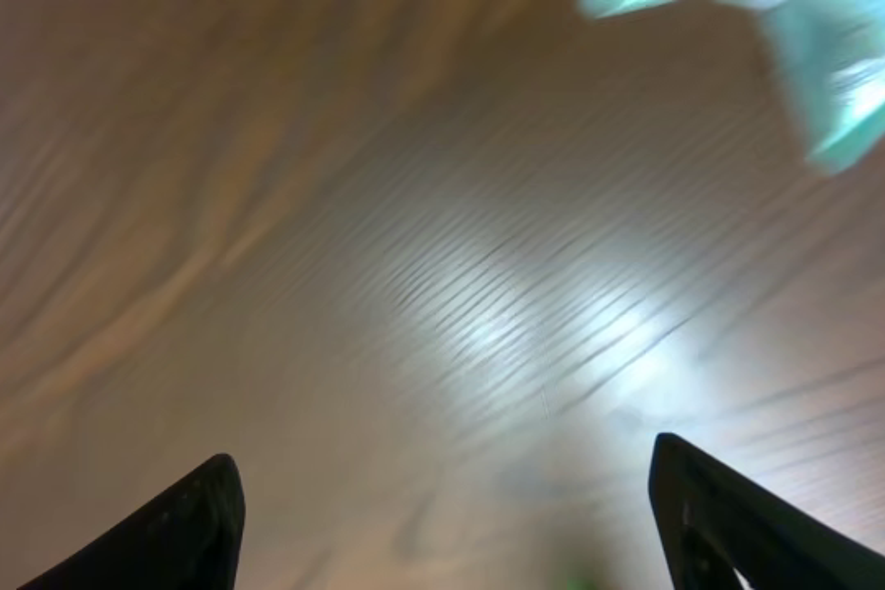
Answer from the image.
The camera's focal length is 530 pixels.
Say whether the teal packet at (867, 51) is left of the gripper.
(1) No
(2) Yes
1
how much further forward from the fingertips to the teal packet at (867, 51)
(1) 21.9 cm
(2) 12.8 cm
2
